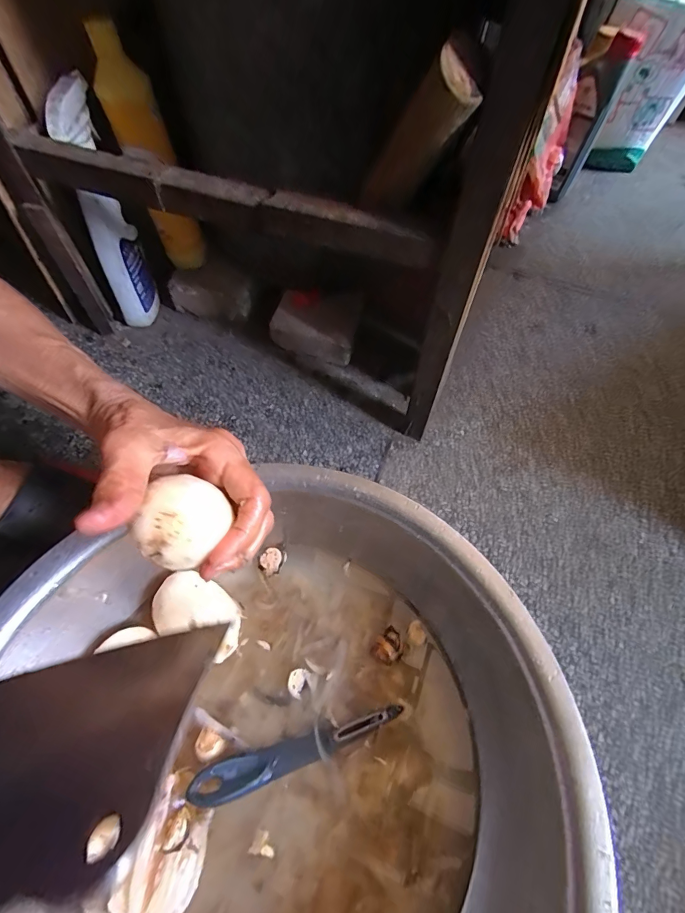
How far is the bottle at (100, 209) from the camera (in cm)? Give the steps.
Opposite edges: (57, 79), (142, 327)
Actual size ≈ 32.2 cm
Size in pixels = √((142 - 57)² + (327 - 79)²) = 262 px
Focal length ≈ 390 px
Distance from the camera = focal length · actual size / size in pixels = 390 · 32.2 / 262 = 47.9 cm
